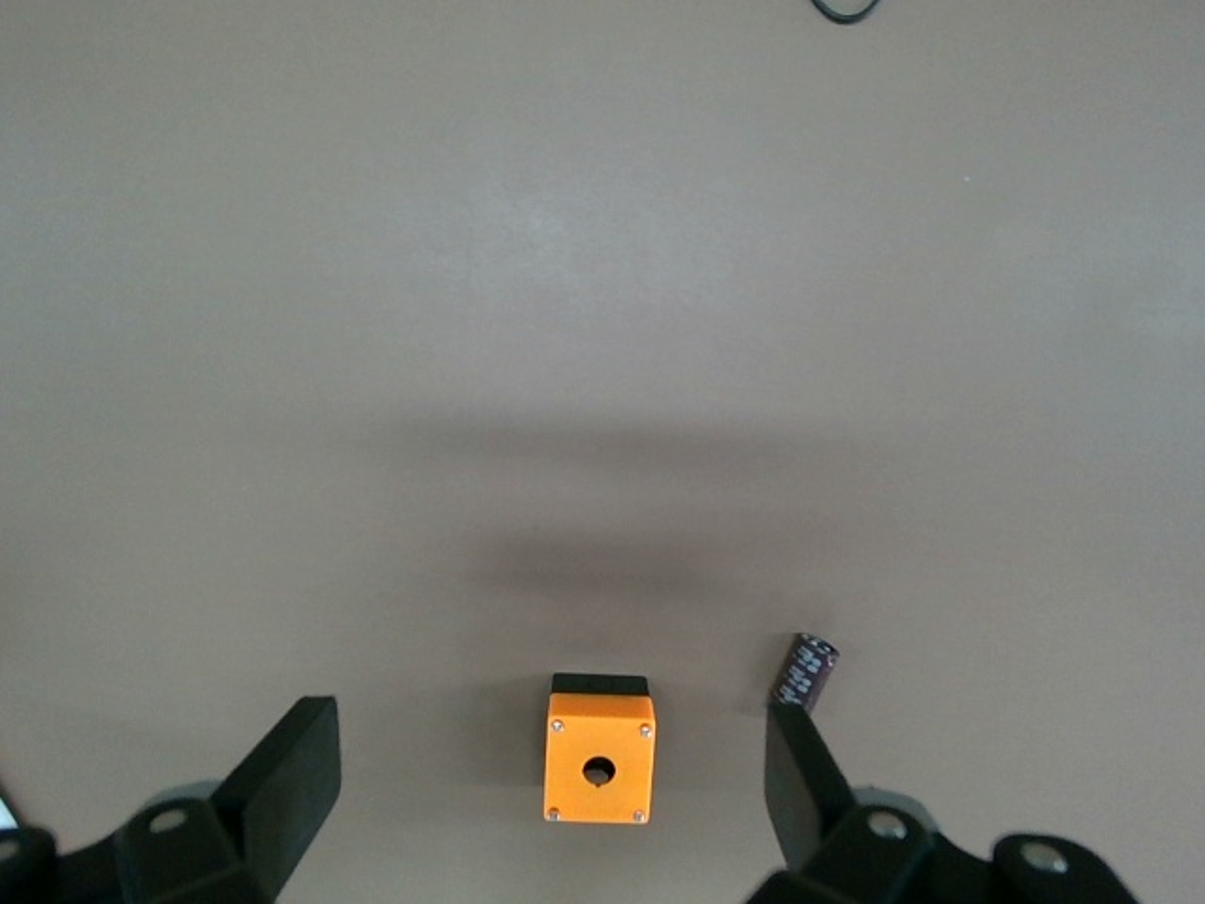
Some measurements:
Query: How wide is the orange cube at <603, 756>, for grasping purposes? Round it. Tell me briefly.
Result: 0.07 m
